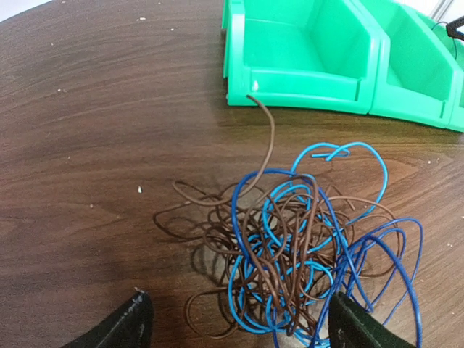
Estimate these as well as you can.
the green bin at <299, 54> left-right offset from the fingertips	right 6 centimetres
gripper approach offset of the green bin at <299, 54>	22 centimetres
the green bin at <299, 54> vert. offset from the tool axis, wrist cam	up 12 centimetres
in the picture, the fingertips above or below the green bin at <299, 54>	below
